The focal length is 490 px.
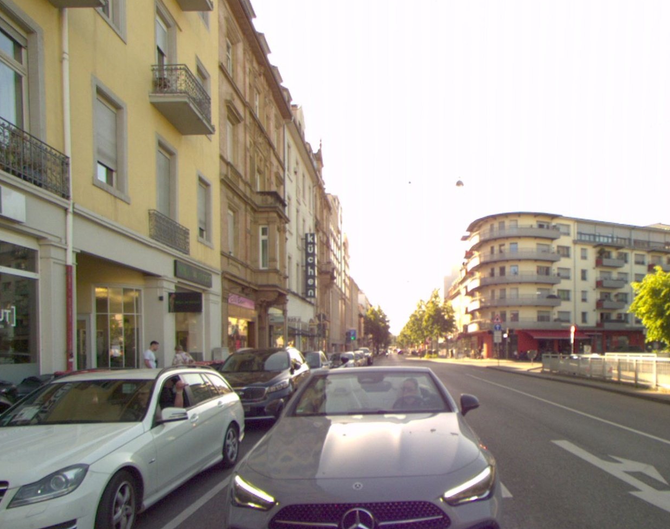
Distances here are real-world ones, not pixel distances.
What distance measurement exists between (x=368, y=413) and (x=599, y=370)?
17.1 m

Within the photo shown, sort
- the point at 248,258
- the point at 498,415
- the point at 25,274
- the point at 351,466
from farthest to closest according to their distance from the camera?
1. the point at 248,258
2. the point at 498,415
3. the point at 25,274
4. the point at 351,466

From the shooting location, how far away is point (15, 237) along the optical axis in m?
9.98

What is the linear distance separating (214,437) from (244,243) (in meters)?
17.6

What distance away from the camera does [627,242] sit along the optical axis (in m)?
65.0

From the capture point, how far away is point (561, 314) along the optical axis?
60.2 metres

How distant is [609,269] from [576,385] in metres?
52.0

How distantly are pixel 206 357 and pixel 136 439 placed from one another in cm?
1424

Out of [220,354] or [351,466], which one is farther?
[220,354]

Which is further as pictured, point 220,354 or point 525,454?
point 220,354

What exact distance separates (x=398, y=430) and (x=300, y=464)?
1.17 metres

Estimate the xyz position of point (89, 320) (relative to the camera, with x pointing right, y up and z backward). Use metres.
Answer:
(-6.52, -1.61, -14.25)

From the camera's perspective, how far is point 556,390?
1721cm

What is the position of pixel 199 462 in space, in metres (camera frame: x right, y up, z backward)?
(-1.54, -2.27, -5.58)

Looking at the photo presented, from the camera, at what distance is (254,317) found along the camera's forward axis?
23865 mm

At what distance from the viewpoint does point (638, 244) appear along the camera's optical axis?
65239 mm

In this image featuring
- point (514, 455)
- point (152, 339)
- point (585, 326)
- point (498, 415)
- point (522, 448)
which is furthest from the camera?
point (585, 326)

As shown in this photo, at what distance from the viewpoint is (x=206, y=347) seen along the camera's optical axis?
1848 cm

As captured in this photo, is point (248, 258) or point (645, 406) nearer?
point (645, 406)

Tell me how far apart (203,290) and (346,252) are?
54.5 m

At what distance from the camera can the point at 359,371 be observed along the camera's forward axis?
3133 cm

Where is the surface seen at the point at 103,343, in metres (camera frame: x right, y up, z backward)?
(-7.19, -2.61, -16.46)

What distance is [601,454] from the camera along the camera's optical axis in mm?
6722
